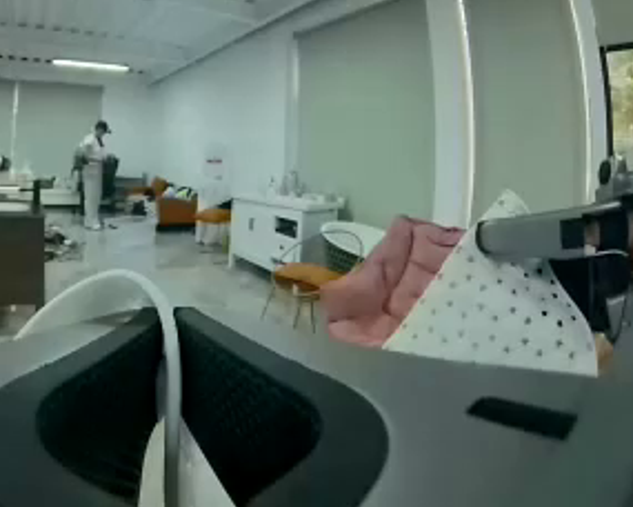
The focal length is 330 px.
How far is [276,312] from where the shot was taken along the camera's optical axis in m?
2.795

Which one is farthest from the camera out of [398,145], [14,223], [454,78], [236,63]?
[236,63]

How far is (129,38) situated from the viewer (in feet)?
12.131

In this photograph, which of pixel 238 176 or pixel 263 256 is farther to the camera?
pixel 238 176

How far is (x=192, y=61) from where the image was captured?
14.267ft

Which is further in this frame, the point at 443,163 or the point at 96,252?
the point at 96,252

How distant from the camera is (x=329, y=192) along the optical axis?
3412 mm

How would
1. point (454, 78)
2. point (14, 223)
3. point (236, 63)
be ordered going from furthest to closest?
point (236, 63) > point (454, 78) > point (14, 223)

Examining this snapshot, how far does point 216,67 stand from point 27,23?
2.801 metres

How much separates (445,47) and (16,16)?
476.6 cm

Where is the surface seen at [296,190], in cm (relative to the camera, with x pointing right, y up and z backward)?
(-18.3, 62.6, -348.6)

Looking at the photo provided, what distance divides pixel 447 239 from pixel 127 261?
3005mm

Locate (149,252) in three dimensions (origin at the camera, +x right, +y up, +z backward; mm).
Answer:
(-1915, -66, -3754)

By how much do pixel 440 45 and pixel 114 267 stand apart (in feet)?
11.500

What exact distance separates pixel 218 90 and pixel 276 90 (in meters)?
1.176

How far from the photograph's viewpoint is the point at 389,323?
1817mm

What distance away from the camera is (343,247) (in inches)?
90.67

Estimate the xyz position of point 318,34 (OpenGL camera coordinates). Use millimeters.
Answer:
(178, 2180, -3123)

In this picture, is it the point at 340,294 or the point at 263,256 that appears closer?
the point at 340,294

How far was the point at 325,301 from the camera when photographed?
1654mm

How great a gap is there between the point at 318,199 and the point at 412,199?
32.16 inches

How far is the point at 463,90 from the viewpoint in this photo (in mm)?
2344

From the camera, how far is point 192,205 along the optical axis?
4.801 m
